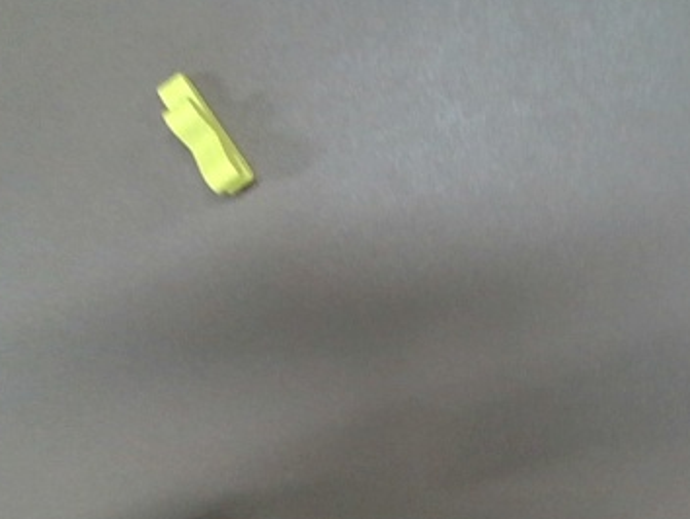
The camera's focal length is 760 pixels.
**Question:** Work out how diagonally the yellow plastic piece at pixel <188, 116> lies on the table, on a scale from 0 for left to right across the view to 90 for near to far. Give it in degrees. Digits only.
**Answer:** 55

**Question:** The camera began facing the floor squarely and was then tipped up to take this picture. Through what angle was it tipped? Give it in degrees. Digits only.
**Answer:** 8

